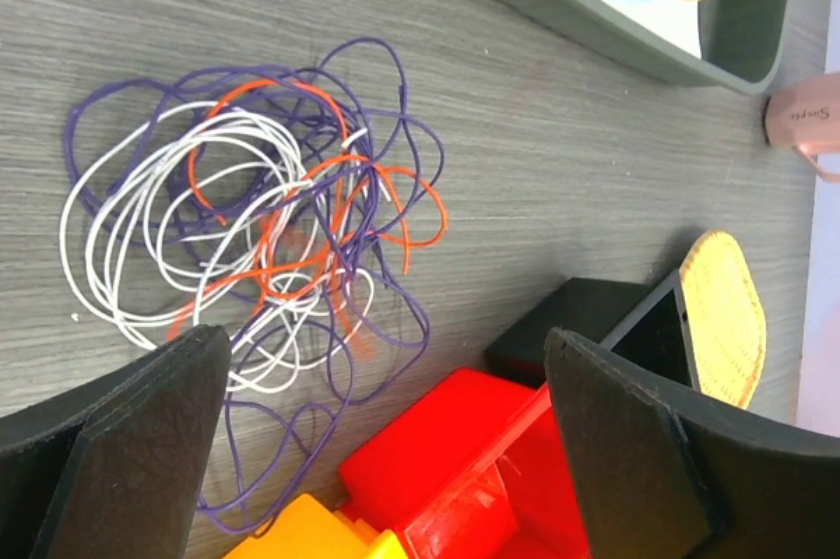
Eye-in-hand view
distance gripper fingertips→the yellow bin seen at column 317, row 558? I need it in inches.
about 5.7 inches
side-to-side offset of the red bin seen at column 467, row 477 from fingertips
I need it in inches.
right 1.4 inches
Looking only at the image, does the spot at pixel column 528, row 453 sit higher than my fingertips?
no
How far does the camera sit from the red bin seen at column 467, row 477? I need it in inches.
about 9.8 inches
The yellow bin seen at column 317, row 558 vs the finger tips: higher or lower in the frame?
lower
